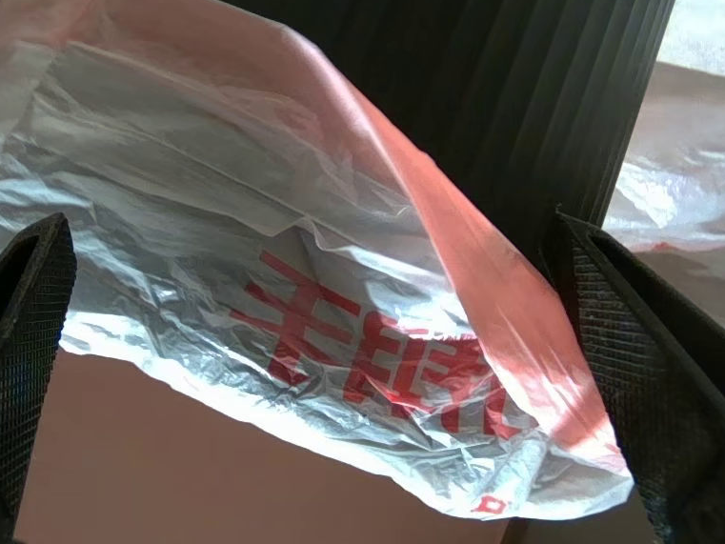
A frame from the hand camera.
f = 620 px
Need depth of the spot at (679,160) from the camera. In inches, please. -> Its depth is about 16.3 inches.
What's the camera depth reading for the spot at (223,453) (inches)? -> It's roughly 30.3 inches from the lens.
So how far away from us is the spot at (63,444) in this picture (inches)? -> I'd estimate 29.0 inches.
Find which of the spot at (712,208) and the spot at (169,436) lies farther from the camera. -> That would be the spot at (169,436).
